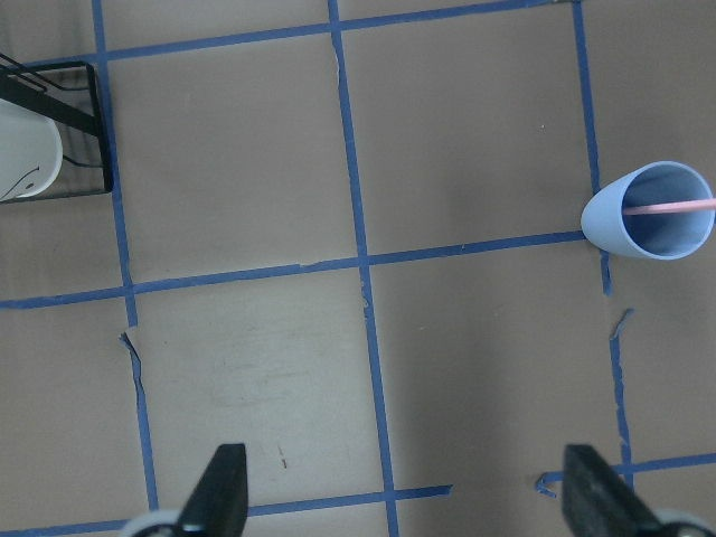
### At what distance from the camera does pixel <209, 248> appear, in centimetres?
Approximately 52.9 cm.

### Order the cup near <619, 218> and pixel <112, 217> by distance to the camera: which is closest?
The cup near <619, 218> is nearer.

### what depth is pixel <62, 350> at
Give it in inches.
About 20.9 in.

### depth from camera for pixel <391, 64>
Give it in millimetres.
It's about 524 mm away.

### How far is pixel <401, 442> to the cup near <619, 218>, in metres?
About 0.295 m, straight-line.

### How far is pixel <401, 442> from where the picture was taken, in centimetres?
Its depth is about 52.7 cm.

